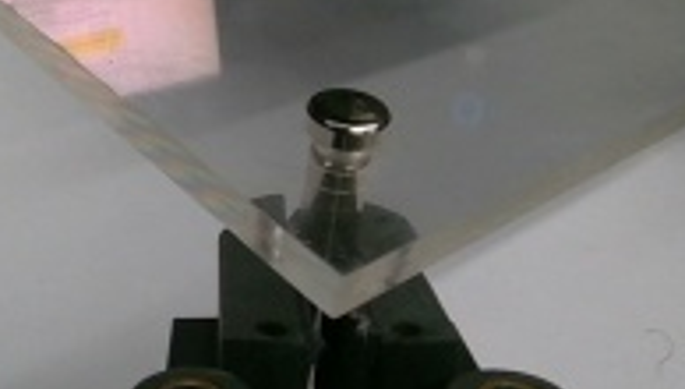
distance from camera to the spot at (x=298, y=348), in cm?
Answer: 7.8 centimeters
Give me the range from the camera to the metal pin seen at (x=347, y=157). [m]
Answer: 0.082 meters
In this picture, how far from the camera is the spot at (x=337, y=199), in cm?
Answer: 8.3 centimeters
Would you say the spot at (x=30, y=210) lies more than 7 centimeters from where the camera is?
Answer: Yes
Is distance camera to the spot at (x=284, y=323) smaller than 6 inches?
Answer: Yes
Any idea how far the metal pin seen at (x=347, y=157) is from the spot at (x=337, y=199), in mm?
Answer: 5 millimeters
